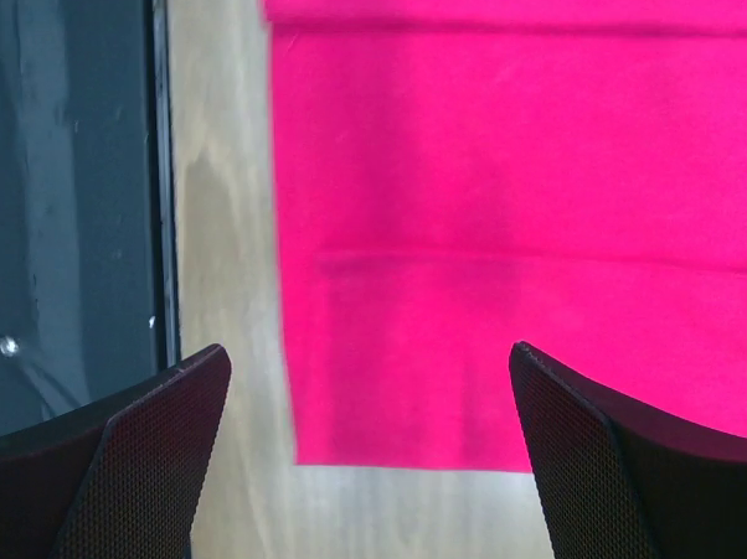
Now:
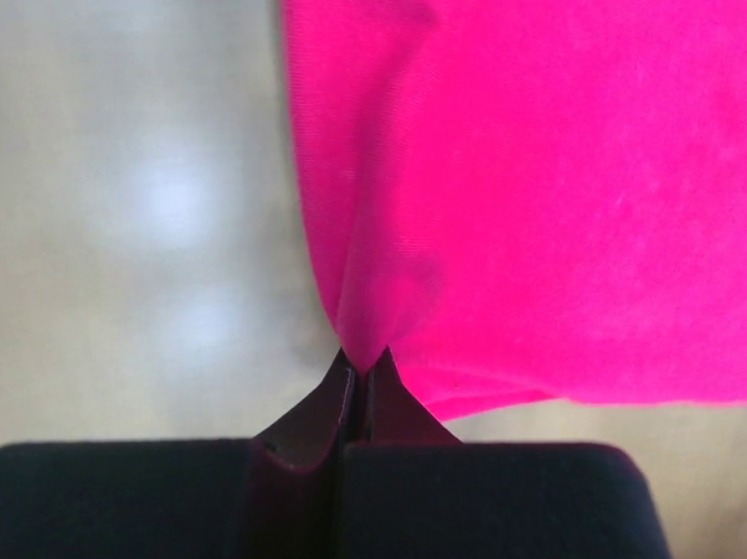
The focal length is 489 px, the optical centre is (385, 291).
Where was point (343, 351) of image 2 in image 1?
on the gripper
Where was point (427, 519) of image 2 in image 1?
on the gripper
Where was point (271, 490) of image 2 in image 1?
on the gripper
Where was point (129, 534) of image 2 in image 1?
on the gripper
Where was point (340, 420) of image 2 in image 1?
on the gripper
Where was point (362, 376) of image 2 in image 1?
on the gripper
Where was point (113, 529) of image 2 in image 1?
on the gripper
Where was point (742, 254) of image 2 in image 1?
out of view
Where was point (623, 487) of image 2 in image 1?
on the gripper
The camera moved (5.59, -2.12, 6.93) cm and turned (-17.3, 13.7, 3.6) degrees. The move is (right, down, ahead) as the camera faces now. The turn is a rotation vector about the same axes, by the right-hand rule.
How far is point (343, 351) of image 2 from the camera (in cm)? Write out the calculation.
In image 1: it moves with the camera, so can't triangulate
Depth ≈ 14.2 cm
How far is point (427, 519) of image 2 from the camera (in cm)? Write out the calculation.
In image 1: it moves with the camera, so can't triangulate
Depth ≈ 3.0 cm
